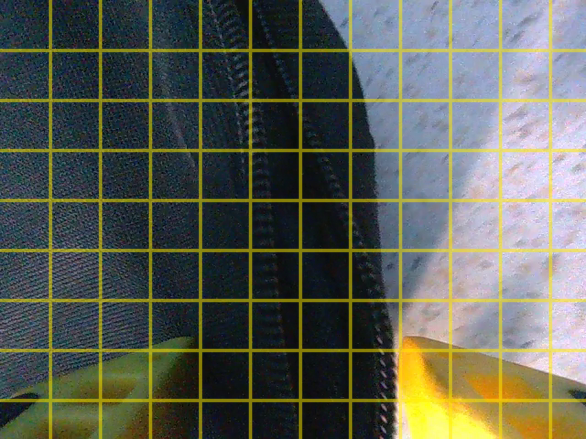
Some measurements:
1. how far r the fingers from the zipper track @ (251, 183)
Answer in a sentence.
The gap between the jaw tips and the zipper track @ (251, 183) is about 1.8 in.
